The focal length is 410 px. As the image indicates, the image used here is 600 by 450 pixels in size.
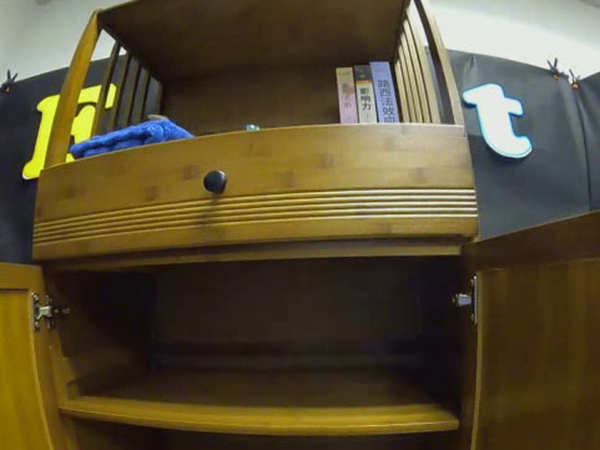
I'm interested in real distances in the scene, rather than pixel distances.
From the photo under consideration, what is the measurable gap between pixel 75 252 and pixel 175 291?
397 millimetres

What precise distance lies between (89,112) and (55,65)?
37.7 centimetres

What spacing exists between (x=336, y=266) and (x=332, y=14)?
0.592 metres

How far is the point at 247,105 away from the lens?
2.983 feet

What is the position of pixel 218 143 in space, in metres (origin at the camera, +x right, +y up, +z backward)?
(-0.095, 0.111, -0.460)

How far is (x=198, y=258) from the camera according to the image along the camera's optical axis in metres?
0.439

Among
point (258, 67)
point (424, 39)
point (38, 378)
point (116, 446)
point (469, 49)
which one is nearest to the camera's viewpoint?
point (38, 378)

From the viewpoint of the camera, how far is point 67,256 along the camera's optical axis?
0.431 m

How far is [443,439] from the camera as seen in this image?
18.69 inches

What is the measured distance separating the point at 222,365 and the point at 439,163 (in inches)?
24.36

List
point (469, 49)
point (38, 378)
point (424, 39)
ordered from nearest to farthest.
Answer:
1. point (38, 378)
2. point (424, 39)
3. point (469, 49)

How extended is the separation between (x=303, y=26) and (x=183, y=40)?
249 millimetres

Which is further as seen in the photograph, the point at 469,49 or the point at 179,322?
the point at 469,49

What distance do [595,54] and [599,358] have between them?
173.9cm

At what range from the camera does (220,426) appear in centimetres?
40.1

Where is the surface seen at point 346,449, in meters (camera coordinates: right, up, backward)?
(0.096, -0.521, -0.700)

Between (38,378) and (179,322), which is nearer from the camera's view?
(38,378)

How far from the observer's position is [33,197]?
90.6 centimetres

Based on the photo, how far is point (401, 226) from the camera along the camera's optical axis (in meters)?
0.419

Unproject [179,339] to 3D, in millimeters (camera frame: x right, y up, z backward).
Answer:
(-259, -266, -783)

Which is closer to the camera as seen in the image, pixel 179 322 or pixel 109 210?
pixel 109 210

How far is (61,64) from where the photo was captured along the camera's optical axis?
106.2 cm

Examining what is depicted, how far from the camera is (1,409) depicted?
1.012ft
